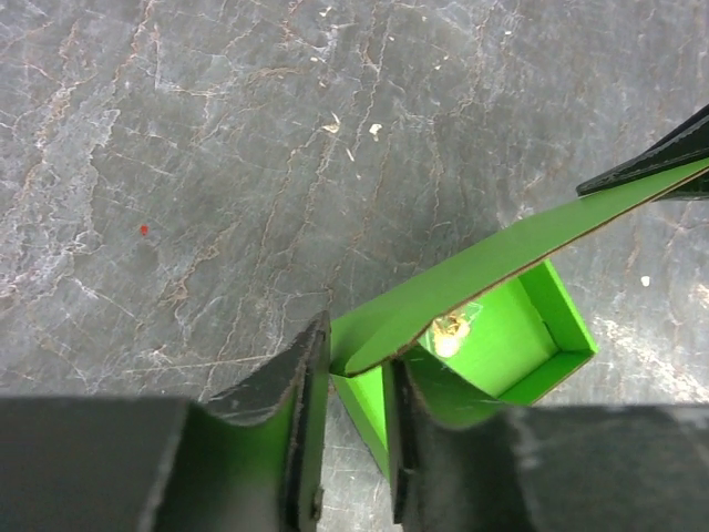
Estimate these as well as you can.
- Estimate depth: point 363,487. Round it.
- 20 cm.
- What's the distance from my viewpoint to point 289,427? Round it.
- 6 cm.
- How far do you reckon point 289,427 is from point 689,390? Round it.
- 31 cm.
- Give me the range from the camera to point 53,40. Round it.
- 20 cm.
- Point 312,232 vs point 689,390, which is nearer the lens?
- Point 312,232.
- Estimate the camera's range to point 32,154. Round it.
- 19 cm.
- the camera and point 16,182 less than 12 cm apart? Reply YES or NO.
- NO.
